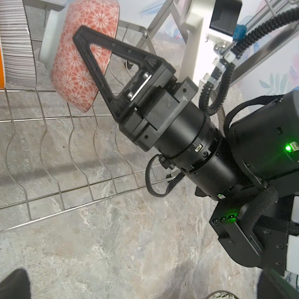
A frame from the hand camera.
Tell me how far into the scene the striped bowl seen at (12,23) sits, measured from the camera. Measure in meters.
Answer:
The striped bowl seen at (12,23) sits about 0.204 meters away.
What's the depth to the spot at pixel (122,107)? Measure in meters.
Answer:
Roughly 0.211 meters from the viewpoint.
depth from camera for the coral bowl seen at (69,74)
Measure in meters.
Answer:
It's about 0.220 meters away.
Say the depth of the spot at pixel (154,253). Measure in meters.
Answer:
It's roughly 0.350 meters from the lens.
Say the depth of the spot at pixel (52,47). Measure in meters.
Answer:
It's about 0.222 meters away.
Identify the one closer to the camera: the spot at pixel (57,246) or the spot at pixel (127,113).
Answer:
The spot at pixel (127,113) is nearer the lens.
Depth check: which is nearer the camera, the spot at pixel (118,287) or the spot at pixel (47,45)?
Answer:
Going with the spot at pixel (47,45).
